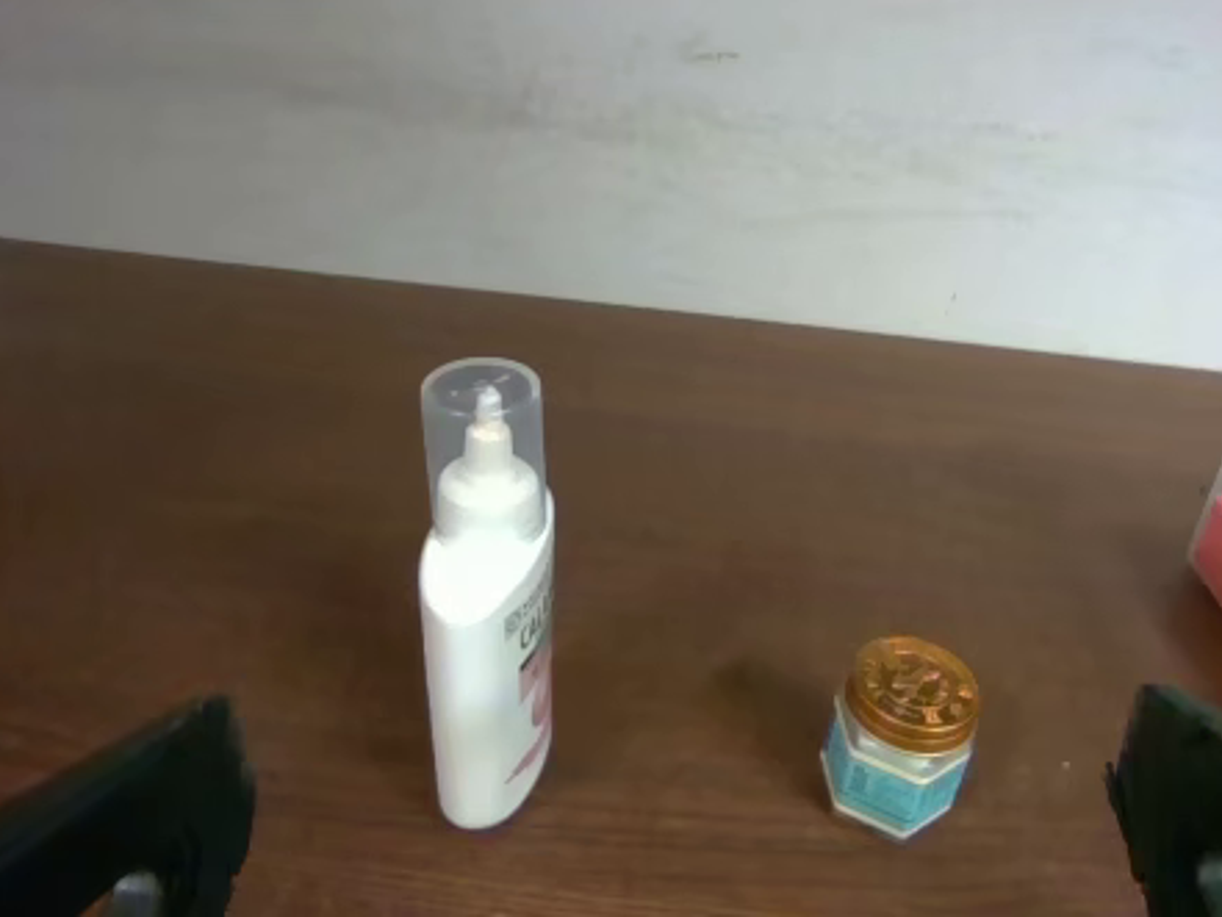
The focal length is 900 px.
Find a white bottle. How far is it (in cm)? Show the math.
Position in the image: (489, 544)
Edges: (422, 593), (549, 595)
Span in the image = √((549 − 422)² + (595 − 593)²) = 127 px
True span ≈ 3.4 cm
Depth = focal length × true span / span in the image = 900 × 3.4 / 127 = 24.1 cm
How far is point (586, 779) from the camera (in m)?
0.290
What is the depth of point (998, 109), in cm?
55.6
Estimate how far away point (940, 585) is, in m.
0.394
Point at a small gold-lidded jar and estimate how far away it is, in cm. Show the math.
Position in the image: (896, 752)
Edges: (871, 823), (930, 645)
Span in the image = √((930 − 871)² + (823 − 645)²) = 188 px
True span ≈ 5.9 cm
Depth = focal length × true span / span in the image = 900 × 5.9 / 188 = 28.2 cm
